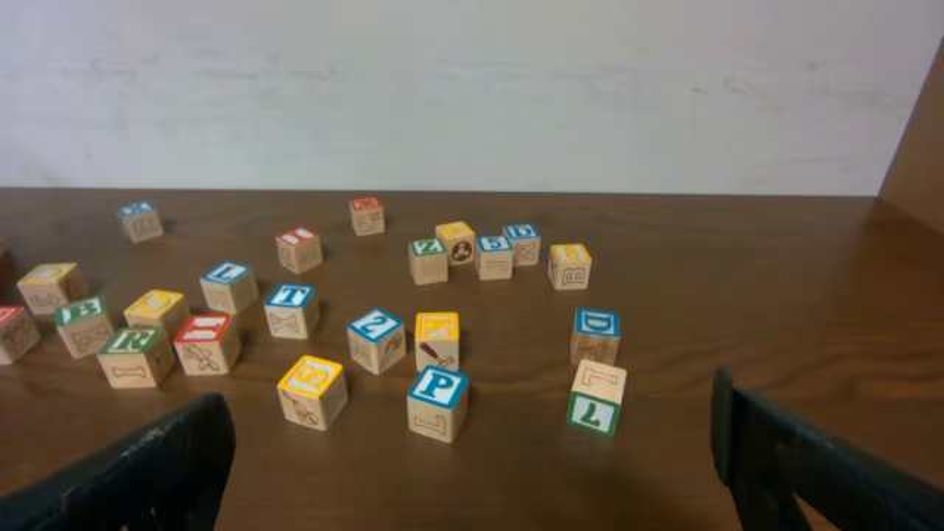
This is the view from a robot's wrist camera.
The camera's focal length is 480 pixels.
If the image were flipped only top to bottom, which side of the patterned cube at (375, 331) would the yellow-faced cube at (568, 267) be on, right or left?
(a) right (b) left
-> a
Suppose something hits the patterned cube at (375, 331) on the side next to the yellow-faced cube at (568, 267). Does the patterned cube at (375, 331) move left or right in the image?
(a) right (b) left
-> b
